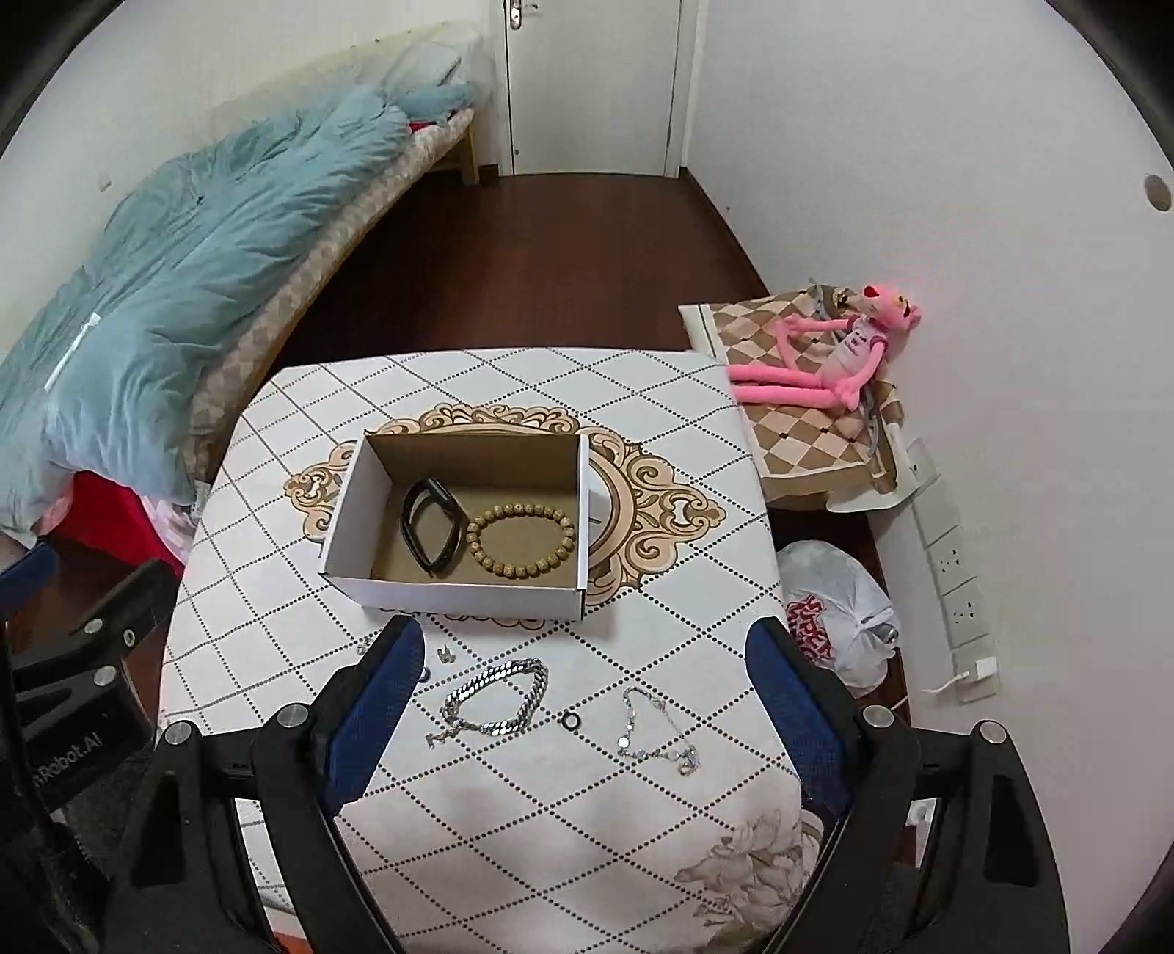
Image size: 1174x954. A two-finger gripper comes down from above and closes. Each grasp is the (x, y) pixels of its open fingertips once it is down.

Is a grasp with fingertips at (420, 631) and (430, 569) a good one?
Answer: Yes

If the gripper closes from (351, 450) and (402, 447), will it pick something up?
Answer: No

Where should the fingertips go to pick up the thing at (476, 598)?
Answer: [[441, 634], [452, 569]]

